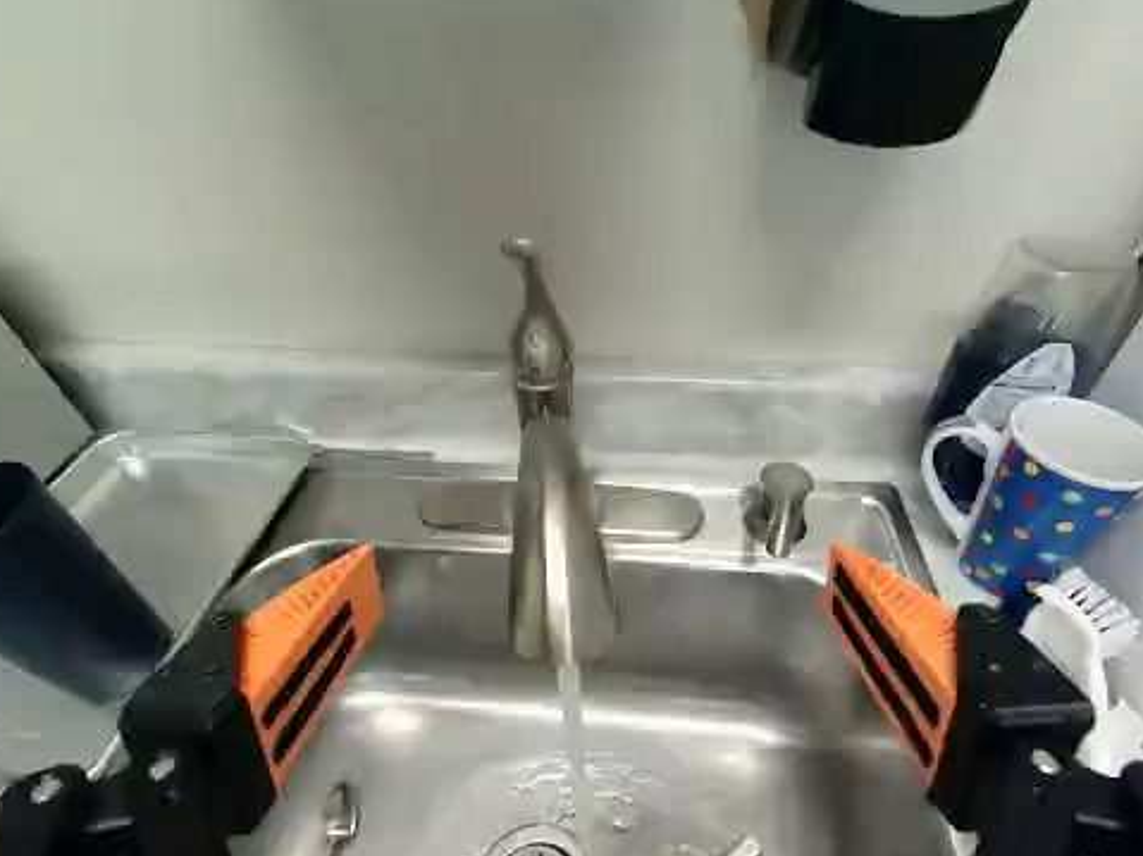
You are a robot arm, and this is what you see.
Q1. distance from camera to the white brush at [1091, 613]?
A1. Approx. 15.2 inches

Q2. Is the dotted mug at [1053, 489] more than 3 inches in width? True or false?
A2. True

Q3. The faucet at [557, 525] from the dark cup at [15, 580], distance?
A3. Approx. 12.7 inches

